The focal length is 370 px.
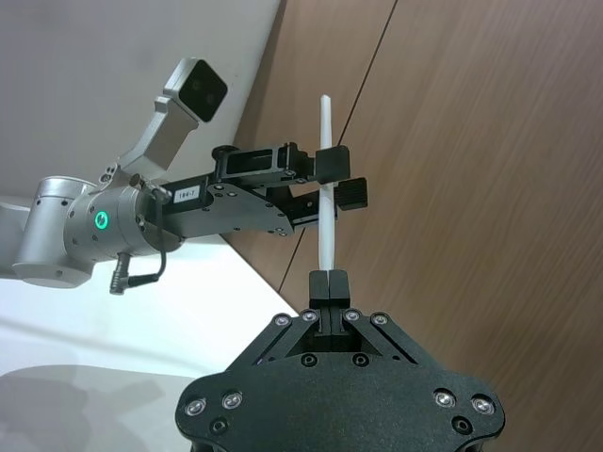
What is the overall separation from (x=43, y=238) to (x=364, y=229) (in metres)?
0.48

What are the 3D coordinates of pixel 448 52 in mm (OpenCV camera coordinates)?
(233, -280, 591)

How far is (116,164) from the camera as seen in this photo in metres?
0.32

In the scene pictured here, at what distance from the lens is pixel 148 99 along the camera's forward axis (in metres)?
0.97

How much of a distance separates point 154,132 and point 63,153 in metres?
0.76

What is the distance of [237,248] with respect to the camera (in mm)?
1040

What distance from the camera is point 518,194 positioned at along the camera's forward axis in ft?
1.53

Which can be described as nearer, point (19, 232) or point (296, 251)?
point (19, 232)

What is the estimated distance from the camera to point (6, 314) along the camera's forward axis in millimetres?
477

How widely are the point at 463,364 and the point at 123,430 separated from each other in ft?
1.35

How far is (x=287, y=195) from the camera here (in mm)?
271

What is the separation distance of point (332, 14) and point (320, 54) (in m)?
0.09

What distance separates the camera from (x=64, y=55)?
0.82 m

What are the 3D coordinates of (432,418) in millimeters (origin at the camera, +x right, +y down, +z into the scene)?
(35, 51, 98)

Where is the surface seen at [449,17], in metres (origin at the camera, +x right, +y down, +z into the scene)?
(0.239, -0.340, 0.598)

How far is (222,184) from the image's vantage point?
0.742 feet

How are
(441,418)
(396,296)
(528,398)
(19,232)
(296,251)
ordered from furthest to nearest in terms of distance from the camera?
(296,251) → (396,296) → (528,398) → (19,232) → (441,418)

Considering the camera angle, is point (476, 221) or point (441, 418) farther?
point (476, 221)

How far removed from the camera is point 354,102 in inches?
29.50

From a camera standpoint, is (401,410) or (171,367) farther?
(171,367)

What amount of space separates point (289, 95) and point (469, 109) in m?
0.53

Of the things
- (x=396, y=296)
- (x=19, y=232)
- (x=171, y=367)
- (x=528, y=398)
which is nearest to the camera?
(x=19, y=232)

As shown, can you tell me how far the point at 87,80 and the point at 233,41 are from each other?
0.40 m
